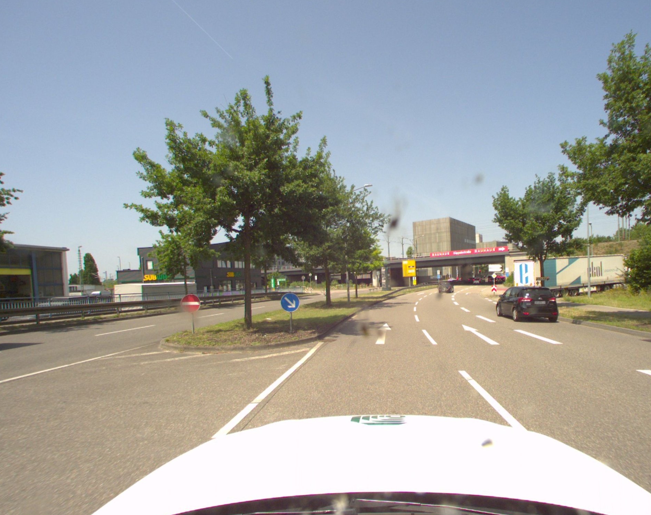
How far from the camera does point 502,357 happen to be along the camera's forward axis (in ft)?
22.3

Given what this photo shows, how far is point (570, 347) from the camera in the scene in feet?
24.4

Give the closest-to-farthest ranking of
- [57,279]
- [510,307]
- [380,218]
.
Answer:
[510,307] < [380,218] < [57,279]

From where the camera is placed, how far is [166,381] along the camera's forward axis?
6.04 metres

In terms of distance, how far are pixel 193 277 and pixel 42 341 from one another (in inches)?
1272

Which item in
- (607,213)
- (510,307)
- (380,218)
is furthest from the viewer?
(380,218)

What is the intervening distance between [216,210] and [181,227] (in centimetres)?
171

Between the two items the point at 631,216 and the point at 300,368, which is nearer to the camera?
the point at 300,368

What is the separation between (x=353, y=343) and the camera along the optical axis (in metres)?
9.23

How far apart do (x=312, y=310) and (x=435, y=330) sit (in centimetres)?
1023

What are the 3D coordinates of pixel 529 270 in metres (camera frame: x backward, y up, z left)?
(-29.44, -1.14, -19.43)

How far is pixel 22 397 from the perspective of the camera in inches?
219

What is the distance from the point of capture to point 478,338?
369 inches

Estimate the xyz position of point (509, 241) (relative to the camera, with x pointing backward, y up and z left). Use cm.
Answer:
(-2262, 113, -1326)

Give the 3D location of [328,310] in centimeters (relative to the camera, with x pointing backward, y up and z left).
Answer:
(-2031, -320, -29)

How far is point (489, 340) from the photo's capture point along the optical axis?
356 inches

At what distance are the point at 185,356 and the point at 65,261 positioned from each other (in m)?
31.7

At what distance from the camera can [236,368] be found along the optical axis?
6.77m

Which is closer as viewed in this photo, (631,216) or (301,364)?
(301,364)

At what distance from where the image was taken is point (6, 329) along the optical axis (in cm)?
1089

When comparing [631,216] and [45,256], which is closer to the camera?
[631,216]

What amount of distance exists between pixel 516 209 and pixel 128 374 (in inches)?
793

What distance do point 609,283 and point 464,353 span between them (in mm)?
36108
